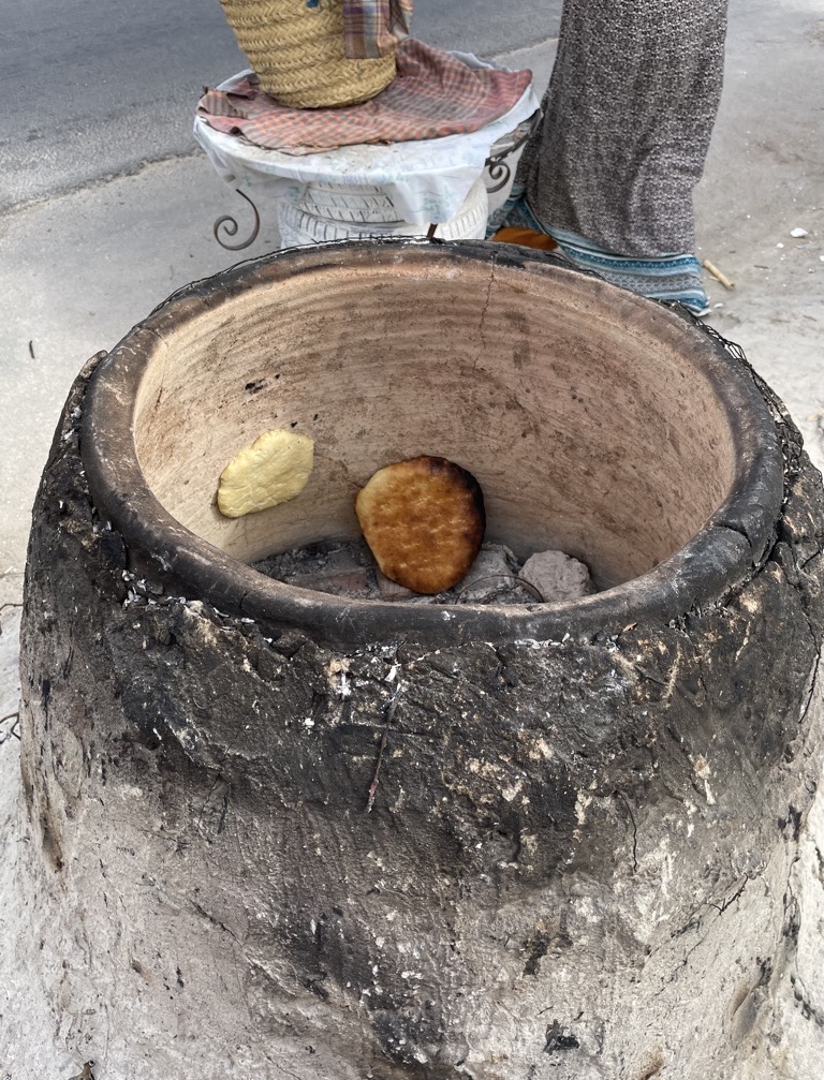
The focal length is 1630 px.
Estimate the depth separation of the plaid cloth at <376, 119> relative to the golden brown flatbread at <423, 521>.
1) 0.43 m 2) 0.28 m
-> 1
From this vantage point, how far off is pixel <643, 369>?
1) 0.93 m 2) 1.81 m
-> 2
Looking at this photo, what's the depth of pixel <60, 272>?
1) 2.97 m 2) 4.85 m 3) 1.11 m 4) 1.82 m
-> 1
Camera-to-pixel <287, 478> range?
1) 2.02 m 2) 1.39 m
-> 1
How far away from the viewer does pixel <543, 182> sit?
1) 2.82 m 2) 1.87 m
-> 1
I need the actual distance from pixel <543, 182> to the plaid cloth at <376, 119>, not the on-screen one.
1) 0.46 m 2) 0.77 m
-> 1
